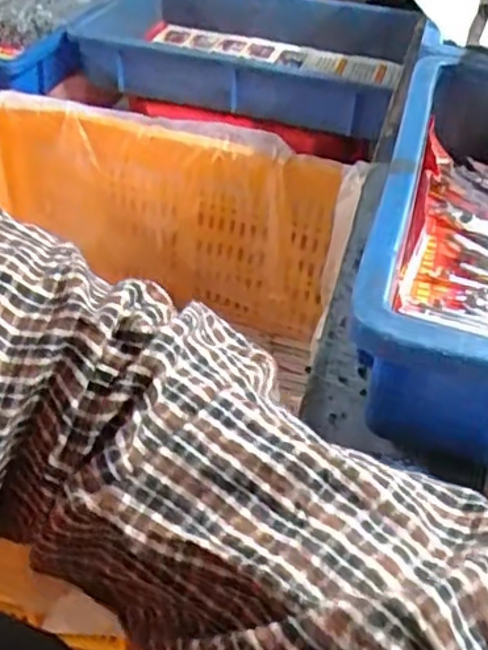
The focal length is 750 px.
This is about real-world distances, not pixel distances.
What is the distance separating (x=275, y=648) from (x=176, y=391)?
0.09 meters

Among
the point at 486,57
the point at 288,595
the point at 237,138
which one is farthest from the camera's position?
the point at 237,138

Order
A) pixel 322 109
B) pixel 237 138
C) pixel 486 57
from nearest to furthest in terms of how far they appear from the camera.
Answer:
1. pixel 486 57
2. pixel 237 138
3. pixel 322 109

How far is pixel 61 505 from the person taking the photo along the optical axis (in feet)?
0.75

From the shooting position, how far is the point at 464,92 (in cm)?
50.1

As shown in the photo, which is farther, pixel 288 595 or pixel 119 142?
pixel 119 142

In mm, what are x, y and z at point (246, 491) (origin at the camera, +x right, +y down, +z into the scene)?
(1, 48, 218)

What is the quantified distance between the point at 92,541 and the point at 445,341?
14.1cm

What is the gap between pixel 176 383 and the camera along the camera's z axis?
0.24m

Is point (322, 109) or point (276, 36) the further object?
point (276, 36)

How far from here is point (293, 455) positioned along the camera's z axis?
219 millimetres

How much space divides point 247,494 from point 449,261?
260mm

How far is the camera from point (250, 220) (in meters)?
0.80

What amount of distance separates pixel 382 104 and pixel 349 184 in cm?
15.1

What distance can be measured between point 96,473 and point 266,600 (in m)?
0.06

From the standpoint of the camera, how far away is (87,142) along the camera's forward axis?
0.82 meters

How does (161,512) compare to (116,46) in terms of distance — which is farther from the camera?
(116,46)

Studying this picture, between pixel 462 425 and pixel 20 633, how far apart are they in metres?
0.27

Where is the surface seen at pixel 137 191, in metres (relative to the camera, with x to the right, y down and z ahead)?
(-0.117, -0.147, 0.827)

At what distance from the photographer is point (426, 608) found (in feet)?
0.57

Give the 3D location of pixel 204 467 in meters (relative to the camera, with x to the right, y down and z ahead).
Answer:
(-0.011, 0.041, 0.219)

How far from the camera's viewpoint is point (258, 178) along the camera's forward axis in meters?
0.78

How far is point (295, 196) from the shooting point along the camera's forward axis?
0.80 meters
